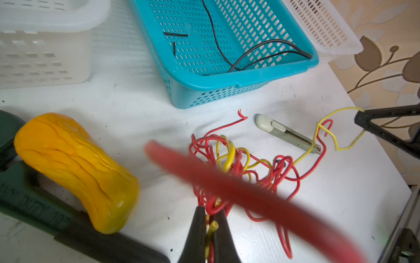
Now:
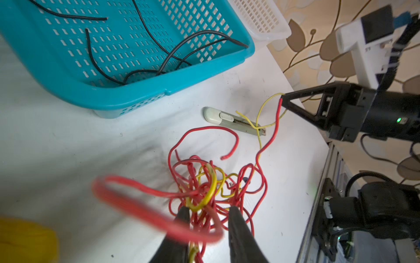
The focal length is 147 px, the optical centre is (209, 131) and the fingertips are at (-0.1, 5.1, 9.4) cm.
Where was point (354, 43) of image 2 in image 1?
out of view
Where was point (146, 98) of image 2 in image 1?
[221, 88]
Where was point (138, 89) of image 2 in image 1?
[217, 79]
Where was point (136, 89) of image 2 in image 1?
[215, 79]
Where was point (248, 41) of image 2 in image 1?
[312, 52]
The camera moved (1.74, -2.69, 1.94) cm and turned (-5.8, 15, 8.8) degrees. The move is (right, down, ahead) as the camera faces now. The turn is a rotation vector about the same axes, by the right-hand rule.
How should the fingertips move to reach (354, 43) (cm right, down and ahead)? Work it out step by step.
Same point in image 1: out of view, so can't triangulate
Estimated depth ~ 18.4 cm
Right of the camera ~ 18.2 cm
Down from the camera ~ -10.3 cm
Offset = (right, down, depth) - fingertips = (18.2, -10.3, 18.4) - (-0.1, 5.1, 9.4) = (18.3, -15.4, 9.0) cm
Between the fingers? no
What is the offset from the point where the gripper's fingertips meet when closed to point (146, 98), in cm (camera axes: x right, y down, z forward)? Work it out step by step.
Same point in image 1: (221, 88)
Lens distortion: small
With the camera's turn undone = (221, 88) rotated by (5.8, -15, -8.8) degrees = (174, 72)
Parallax in x = 174 - 146 = 28 px
Pixels from centre = 174 - 209 = -35 px
Depth = (focal length * move right - pixels from centre * move ahead) / parallax = (147 * 1.74 - (-35) * 1.94) / 28 = (255.78 - (-67.9)) / 28 = 323.68 / 28 = 11.6 cm
Right of the camera ~ -5.0 cm
Down from the camera ~ -2.4 cm
Offset = (right, down, depth) - fingertips = (-5.0, -2.4, 11.6) - (-0.1, 5.1, 9.4) = (-4.9, -7.5, 2.2) cm
Between the fingers? no
